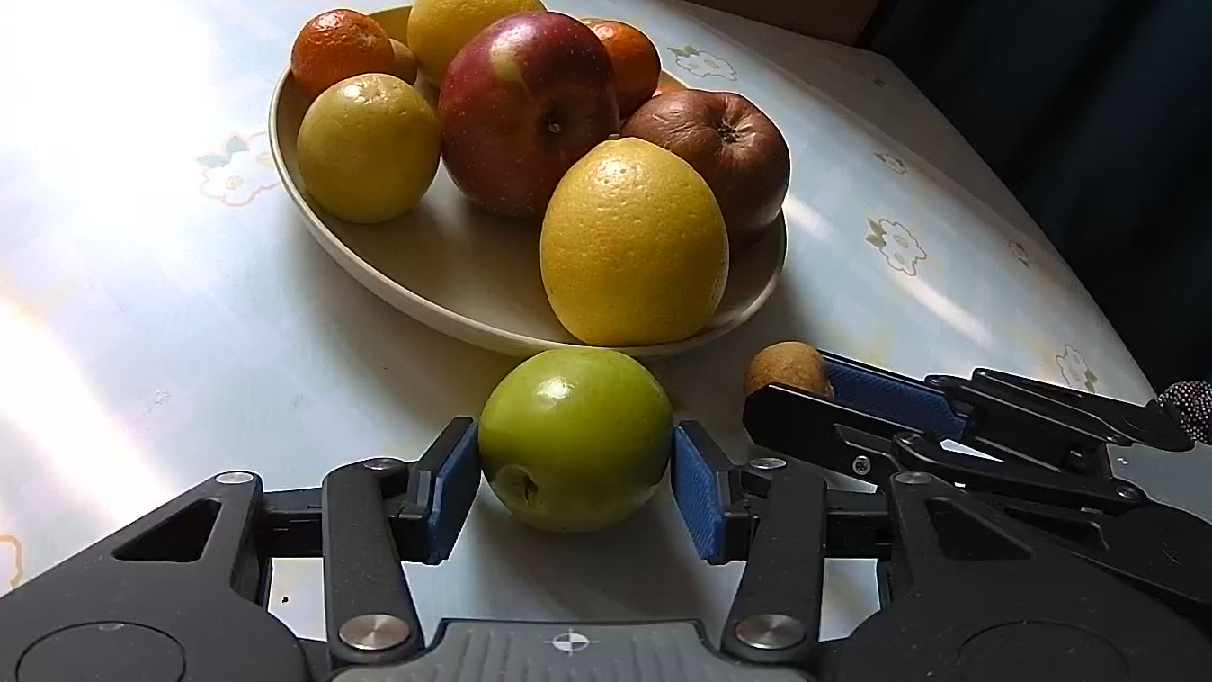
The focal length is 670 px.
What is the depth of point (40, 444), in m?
0.129
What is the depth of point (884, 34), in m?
0.592
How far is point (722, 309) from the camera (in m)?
0.220
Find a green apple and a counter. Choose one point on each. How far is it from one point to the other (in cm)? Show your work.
Green apple: at (576, 451), depth ~ 12.9 cm
Counter: at (91, 251), depth ~ 17.1 cm
Offset in the image plane ~ 15.8 cm
Depth offset = 17.1 - 12.9 = 4.2 cm
Total distance = sqrt(offset in the image plane**2 + depth offset**2) = sqrt(15.8**2 + 4.2**2) = 16.3 cm
